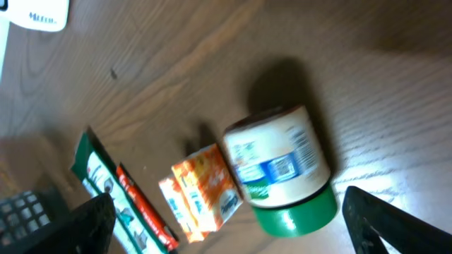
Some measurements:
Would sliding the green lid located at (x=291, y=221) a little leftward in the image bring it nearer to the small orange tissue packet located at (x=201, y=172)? Yes
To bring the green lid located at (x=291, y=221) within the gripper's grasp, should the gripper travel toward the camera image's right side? Yes
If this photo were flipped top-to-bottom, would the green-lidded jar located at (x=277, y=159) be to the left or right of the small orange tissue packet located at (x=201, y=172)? Right
